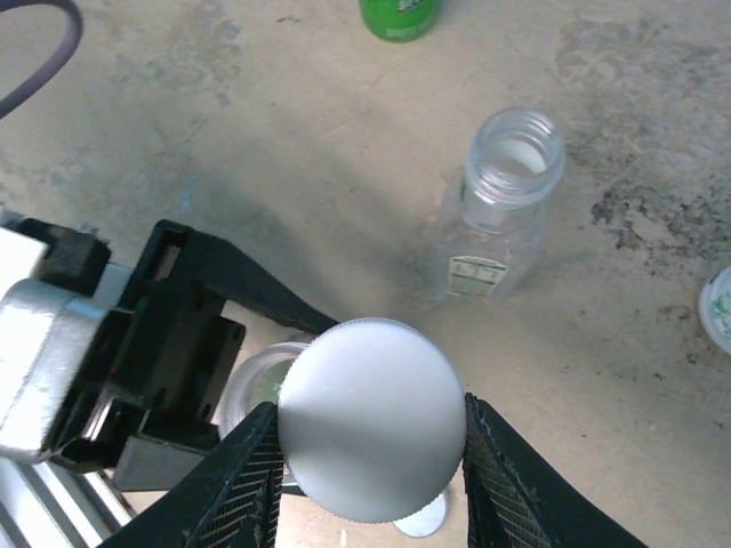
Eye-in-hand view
> Work out how far the white cap at (371, 428) is from the camera's viewpoint.
8.7 cm
> How far away from the viewer does the spot at (118, 35) sit?
43.8 cm
> Less than 60 cm between the lens and the spot at (275, 194)?
Yes
> Nearer to camera: the spot at (267, 469), or the spot at (192, 324)?
The spot at (267, 469)
> Does the spot at (424, 412) lie beyond 20 cm of the camera?
No
> Estimate the distance from the camera to the spot at (632, 29).
38.1 cm
